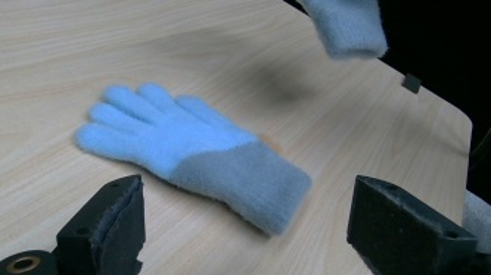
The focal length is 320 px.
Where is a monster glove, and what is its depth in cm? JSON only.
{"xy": [154, 130], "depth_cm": 18.5}
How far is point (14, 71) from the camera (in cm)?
19.3
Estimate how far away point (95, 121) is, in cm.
18.4
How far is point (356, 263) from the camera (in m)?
0.18
